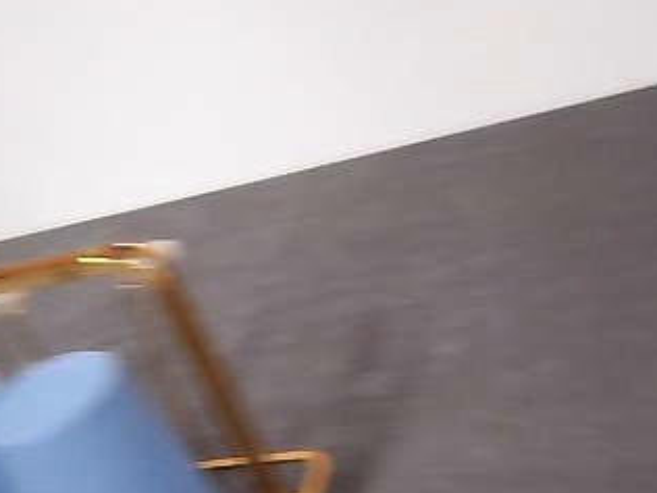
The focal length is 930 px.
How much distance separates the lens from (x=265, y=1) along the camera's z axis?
69.2 cm

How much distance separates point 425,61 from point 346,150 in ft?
0.29

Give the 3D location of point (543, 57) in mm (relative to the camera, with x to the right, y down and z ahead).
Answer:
(151, -133, 676)

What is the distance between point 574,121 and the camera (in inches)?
23.04

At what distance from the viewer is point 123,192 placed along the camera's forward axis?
2.514 ft

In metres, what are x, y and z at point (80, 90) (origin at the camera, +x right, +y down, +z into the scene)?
(-0.194, -0.122, 0.739)

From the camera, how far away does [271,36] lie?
27.60 inches

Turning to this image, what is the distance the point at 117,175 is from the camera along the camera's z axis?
0.76 meters

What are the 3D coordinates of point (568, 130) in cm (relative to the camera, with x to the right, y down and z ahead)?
(14.5, -7.0, 57.6)

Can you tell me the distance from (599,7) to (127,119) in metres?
0.36

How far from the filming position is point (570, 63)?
67.4 cm

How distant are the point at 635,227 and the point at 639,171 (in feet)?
0.20

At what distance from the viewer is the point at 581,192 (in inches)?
19.74

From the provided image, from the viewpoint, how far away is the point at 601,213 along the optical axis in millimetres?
477

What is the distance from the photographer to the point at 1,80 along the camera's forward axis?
74.6cm
